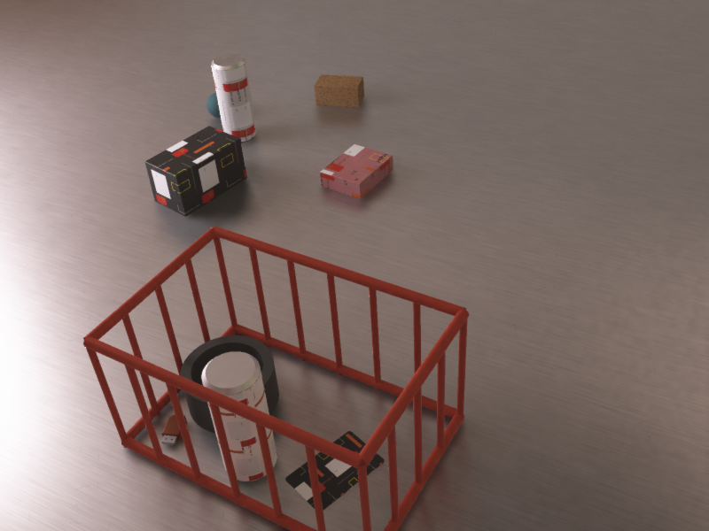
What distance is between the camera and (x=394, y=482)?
0.69 metres

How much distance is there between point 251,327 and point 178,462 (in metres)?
0.21

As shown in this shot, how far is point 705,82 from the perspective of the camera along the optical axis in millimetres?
1366

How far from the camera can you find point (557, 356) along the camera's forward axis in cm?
89.1

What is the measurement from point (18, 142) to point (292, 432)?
942 millimetres

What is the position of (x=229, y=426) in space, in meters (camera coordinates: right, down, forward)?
(-0.114, 0.147, 0.729)

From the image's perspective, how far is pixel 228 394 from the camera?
70.1 centimetres

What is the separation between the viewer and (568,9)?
1.65 m

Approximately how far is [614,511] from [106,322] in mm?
502

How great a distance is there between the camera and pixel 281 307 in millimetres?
982

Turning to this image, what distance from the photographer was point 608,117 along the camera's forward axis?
1.29 metres

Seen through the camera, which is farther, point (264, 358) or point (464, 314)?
point (264, 358)

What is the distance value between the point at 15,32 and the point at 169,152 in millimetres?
815

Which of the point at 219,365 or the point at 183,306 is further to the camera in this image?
the point at 183,306

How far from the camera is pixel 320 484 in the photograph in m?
0.78

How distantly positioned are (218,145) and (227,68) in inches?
5.42

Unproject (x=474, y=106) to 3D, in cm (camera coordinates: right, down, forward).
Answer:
(20.3, -26.8, 134.9)

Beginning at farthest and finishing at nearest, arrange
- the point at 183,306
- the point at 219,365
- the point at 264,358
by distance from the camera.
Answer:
1. the point at 183,306
2. the point at 264,358
3. the point at 219,365

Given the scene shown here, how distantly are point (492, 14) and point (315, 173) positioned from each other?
67.0 cm

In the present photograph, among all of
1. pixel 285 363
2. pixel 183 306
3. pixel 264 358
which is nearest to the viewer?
pixel 264 358

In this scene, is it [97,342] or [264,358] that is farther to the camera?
[264,358]

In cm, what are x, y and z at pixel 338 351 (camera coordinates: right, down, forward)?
(-1.8, 9.3, 86.5)

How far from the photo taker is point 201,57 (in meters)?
1.57
